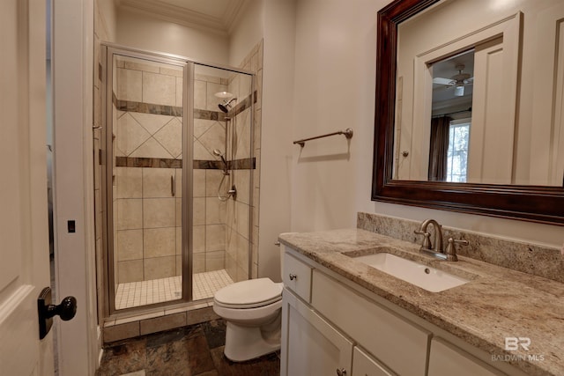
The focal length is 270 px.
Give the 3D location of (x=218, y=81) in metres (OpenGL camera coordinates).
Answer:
(-0.58, 0.98, -2.47)

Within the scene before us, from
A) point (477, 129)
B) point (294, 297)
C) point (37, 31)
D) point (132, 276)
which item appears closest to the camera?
point (37, 31)

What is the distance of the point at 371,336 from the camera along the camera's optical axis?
816mm

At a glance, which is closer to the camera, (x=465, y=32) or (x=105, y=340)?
(x=465, y=32)

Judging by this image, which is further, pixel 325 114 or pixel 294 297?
pixel 325 114

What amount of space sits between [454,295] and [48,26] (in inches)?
81.0

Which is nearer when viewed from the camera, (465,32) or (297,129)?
(465,32)

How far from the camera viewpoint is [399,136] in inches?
53.9

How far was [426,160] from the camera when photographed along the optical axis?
125cm

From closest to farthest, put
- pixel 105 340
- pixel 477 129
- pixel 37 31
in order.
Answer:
pixel 37 31 < pixel 477 129 < pixel 105 340

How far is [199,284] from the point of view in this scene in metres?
2.48

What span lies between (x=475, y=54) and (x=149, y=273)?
2804 mm

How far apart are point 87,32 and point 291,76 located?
1.42 meters

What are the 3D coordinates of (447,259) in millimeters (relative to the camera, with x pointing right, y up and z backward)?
(629, -272, -1021)

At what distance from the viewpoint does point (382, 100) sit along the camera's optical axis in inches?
56.3

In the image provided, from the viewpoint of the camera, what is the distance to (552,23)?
0.85 meters

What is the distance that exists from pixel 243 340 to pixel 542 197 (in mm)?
1695

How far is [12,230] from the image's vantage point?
0.44m

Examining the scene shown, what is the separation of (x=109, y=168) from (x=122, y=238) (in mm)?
671

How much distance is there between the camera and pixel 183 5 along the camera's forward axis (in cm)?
261

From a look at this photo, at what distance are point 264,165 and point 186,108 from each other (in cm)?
81

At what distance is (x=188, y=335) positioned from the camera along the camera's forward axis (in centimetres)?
199

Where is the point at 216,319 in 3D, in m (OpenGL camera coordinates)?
(-0.54, -1.08, -2.20)
